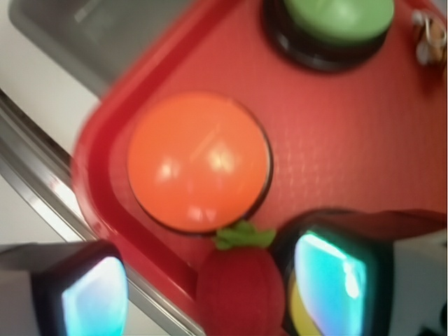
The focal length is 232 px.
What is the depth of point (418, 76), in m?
0.15
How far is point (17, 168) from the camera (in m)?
0.14
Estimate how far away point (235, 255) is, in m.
0.11
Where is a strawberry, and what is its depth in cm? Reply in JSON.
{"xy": [241, 291], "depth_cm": 10.1}
